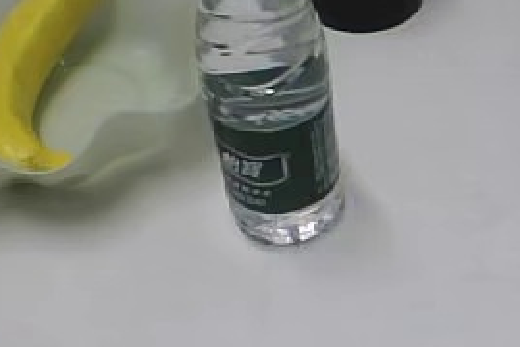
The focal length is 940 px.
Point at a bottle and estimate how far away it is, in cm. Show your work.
Pixel: (262, 62)
Opposite edges: (202, 74), (326, 57)
Apparent size = √((326 − 202)² + (74 − 57)²) = 125 px
Real size ≈ 5.5 cm
Depth = focal length × real size ÷ apparent size = 940 × 5.5 ÷ 125 = 41.4 cm
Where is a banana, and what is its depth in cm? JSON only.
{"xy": [41, 27], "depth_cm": 54.9}
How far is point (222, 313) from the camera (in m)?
0.455
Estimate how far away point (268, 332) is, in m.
0.447
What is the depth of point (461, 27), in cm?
60.6
